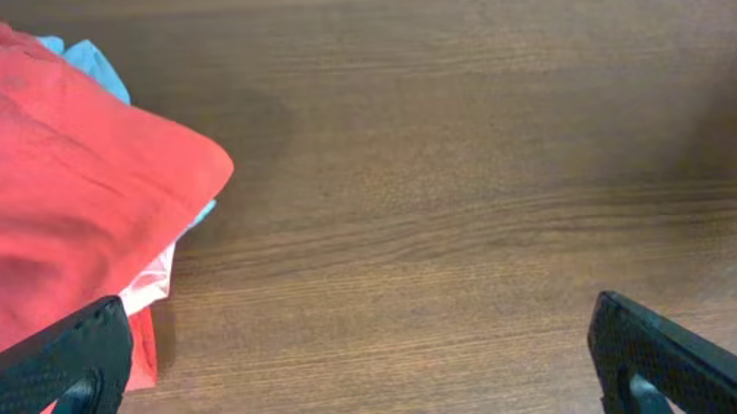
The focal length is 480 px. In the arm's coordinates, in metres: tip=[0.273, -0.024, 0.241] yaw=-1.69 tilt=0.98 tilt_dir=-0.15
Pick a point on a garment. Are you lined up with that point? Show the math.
Garment: pixel (16, 135)
Going straight down, the gripper lands at: (346, 392)
Gap right in the image: about -0.189 m
Gap up in the image: about 0.119 m
Image right, in the arm's axes = (cos(yaw), sin(yaw)) = (cos(-1.69), sin(-1.69)) = (-0.119, -0.993)
Image up, in the arm's axes = (-sin(yaw), cos(yaw)) = (0.993, -0.119)
Move = gap right * image right + gap up * image up = -0.189 * (-0.119, -0.993) + 0.119 * (0.993, -0.119) = (0.141, 0.174) m
New position = tip + move = (0.273, -0.024) + (0.141, 0.174) = (0.414, 0.150) m
Distance to move = sqrt(0.141^2 + 0.174^2) = 0.224 m
Lined up (within 0.02 m)? 0.224 >= 0.02, so no
